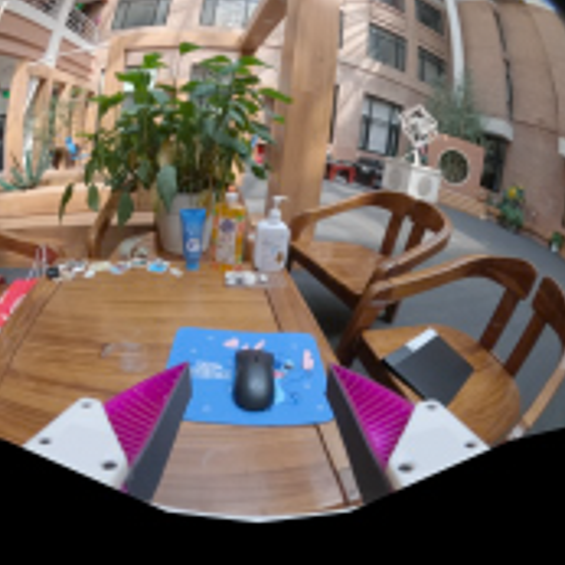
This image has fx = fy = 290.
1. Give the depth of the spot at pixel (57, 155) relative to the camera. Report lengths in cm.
It's 428.7 cm away.
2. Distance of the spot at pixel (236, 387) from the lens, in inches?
Approximately 15.0 in.
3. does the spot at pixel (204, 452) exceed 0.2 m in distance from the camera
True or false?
True.
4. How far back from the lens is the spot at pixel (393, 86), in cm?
About 582.2 cm from the camera.
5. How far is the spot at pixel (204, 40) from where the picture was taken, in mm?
Approximately 3266 mm.
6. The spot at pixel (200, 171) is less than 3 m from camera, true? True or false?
True.
